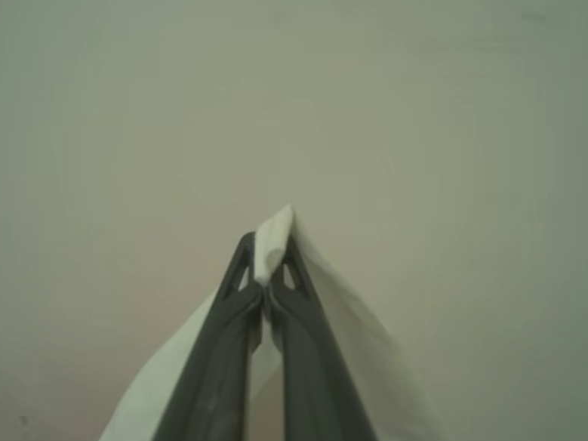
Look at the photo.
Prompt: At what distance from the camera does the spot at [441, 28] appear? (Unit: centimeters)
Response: 31.5

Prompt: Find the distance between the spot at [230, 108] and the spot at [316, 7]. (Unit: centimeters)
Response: 11.5

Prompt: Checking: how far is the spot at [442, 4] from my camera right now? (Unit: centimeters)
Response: 31.2

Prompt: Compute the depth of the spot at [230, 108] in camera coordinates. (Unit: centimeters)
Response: 35.4

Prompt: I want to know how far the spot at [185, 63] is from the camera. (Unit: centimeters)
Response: 33.7

